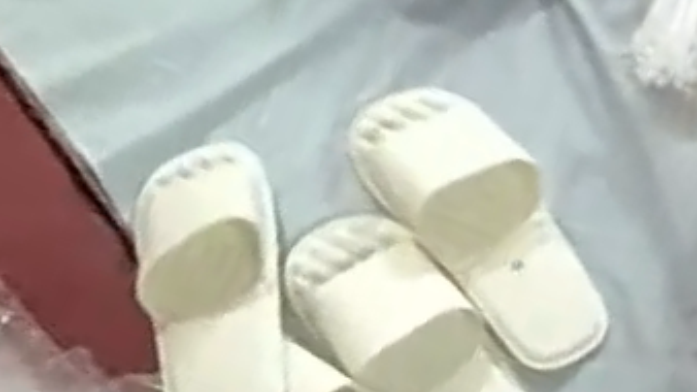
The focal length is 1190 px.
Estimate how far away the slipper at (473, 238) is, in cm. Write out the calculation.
Opposite edges: (379, 99), (599, 349)
True size across the view ≈ 23.1 cm
Apparent size = √((599 - 379)² + (349 - 99)²) = 333 px
Distance = focal length × true size / apparent size = 1190 × 23.1 / 333 = 82.5 cm
